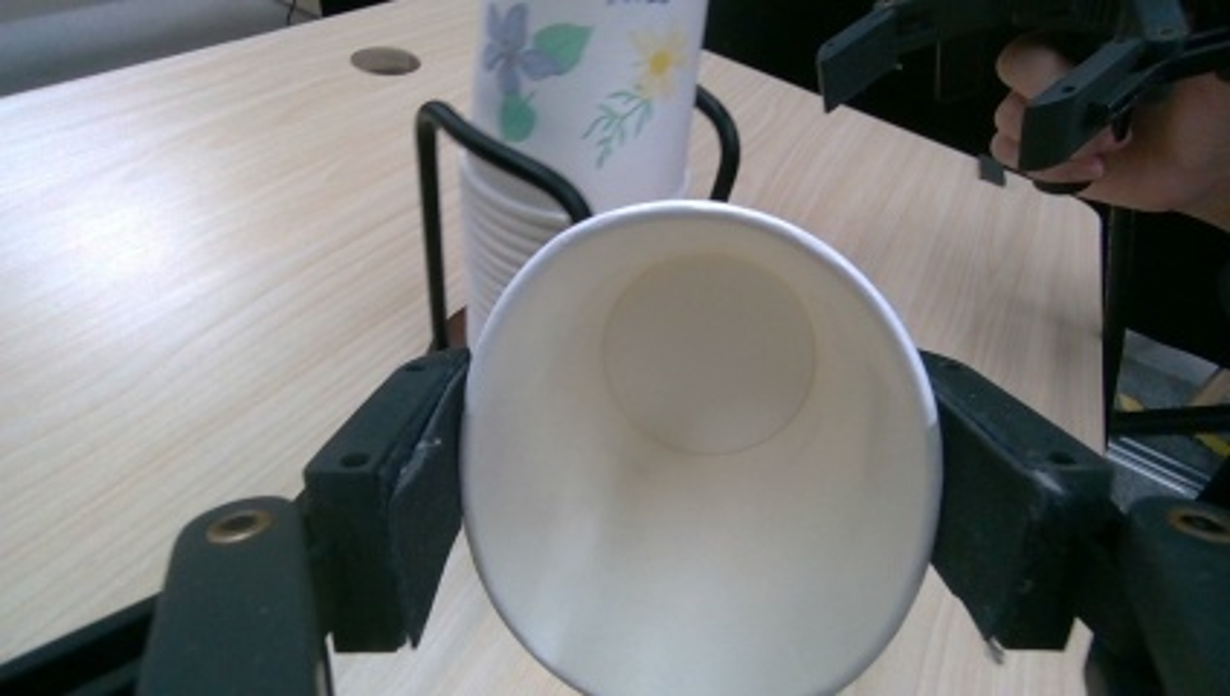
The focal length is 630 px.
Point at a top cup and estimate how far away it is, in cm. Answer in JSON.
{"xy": [587, 62], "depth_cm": 14.9}
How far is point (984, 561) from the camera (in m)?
0.072
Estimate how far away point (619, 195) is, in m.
0.173
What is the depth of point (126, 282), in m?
0.277
